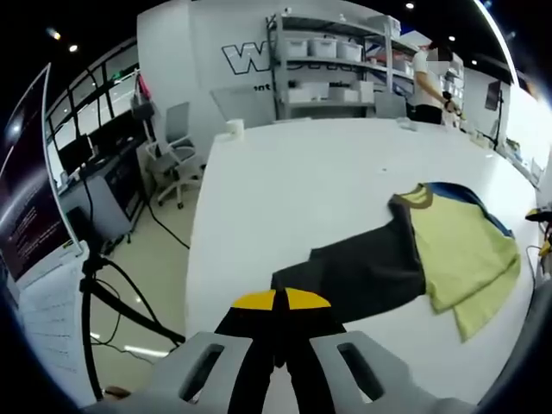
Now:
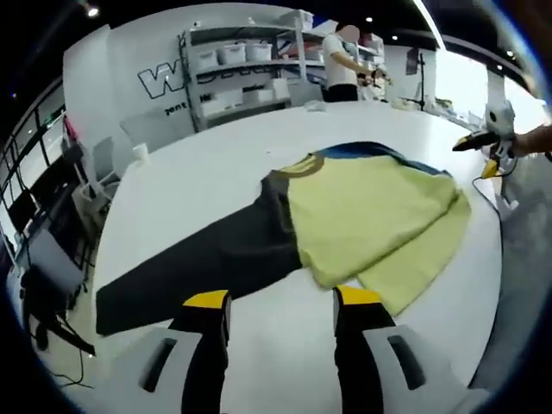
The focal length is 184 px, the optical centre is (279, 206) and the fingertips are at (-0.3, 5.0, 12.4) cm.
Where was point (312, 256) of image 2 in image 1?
[436, 288]
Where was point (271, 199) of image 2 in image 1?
[404, 227]
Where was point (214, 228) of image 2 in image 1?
[354, 242]
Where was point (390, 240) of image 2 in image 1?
[474, 284]
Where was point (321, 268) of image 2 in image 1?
[439, 298]
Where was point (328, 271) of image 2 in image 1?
[443, 301]
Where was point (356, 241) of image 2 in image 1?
[457, 280]
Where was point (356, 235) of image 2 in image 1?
[457, 275]
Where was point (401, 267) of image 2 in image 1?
[475, 307]
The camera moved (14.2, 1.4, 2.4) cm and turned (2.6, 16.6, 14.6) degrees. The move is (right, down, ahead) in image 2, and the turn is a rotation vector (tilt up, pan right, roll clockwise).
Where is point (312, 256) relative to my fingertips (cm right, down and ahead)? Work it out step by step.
Match in image 1: (436, 288)
Lens distortion: too large to triangulate
Estimated depth ≈ 19.4 cm
Right of the camera ≈ 3.7 cm
Down from the camera ≈ 5.5 cm
From the fingertips = (right, down, depth) - fingertips = (3.7, 5.5, 19.4) - (-0.3, 5.0, 12.4) = (4.0, 0.5, 7.0) cm
Would the fingertips close on that exact spot? no
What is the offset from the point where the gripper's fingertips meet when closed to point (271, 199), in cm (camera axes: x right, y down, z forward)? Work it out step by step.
Match in image 1: (404, 227)
Lens distortion: too large to triangulate
Estimated depth ≈ 27.7 cm
Right of the camera = (x - centre x) · depth / focal length = (271 - 279) · 27.7 / 184 = -1.2 cm
Down from the camera = (y - centre y) · depth / focal length = (199 - 206) · 27.7 / 184 = -1.1 cm
From the fingertips = (right, down, depth) - fingertips = (-1.2, -1.1, 27.7) - (-0.3, 5.0, 12.4) = (-0.9, -6.1, 15.3) cm
Would the fingertips close on that exact spot? no
